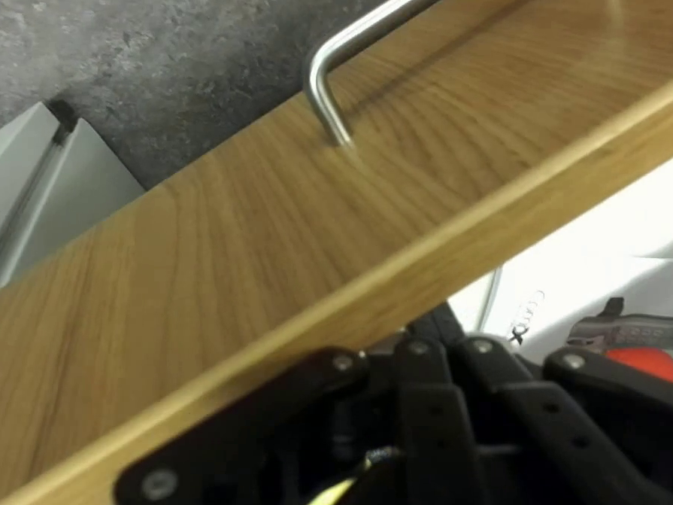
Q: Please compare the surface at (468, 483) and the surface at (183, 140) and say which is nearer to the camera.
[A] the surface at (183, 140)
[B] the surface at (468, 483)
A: [B]
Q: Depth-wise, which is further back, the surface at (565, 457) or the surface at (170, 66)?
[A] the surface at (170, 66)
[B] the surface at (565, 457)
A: [A]
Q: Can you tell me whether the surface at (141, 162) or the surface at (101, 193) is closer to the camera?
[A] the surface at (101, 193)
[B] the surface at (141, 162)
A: [A]
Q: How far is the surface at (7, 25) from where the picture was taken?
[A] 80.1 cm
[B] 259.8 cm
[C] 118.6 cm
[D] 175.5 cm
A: [A]
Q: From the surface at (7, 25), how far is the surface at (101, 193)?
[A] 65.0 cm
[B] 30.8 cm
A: [B]
